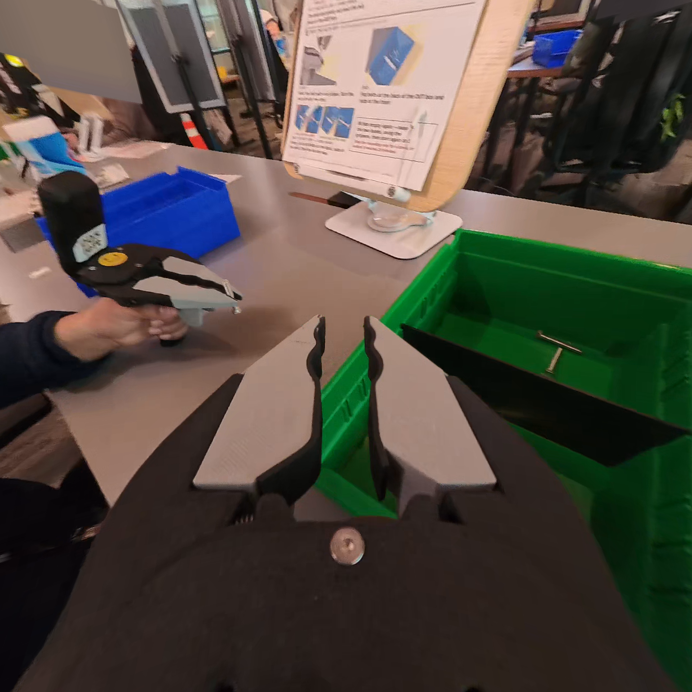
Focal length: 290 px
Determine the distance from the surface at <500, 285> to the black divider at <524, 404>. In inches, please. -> 5.9 in
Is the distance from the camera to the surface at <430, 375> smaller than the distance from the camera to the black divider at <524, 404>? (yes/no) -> yes
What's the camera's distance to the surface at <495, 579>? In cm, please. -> 4.6 cm
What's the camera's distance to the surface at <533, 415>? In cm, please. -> 24.8 cm
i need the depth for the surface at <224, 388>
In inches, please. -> 3.5 in
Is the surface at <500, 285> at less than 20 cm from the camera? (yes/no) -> no
